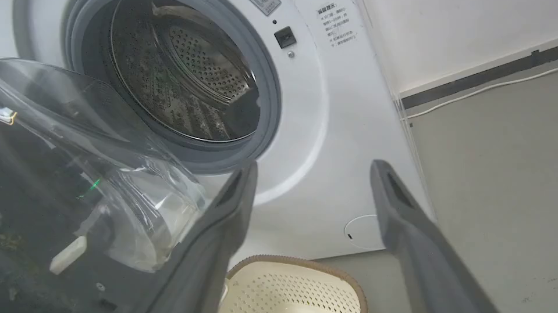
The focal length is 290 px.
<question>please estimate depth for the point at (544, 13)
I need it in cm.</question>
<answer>Maybe 67.2 centimetres.</answer>
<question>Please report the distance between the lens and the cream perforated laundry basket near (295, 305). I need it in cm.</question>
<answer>60.0 centimetres from the camera.</answer>
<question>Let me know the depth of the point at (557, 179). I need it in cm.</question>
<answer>Maybe 50.8 centimetres.</answer>
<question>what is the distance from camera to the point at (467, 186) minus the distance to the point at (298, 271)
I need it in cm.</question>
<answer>8.5 centimetres.</answer>
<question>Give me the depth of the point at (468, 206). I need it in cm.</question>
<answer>It's about 57.4 centimetres away.</answer>
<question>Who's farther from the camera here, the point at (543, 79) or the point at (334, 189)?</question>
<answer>My answer is the point at (543, 79).</answer>
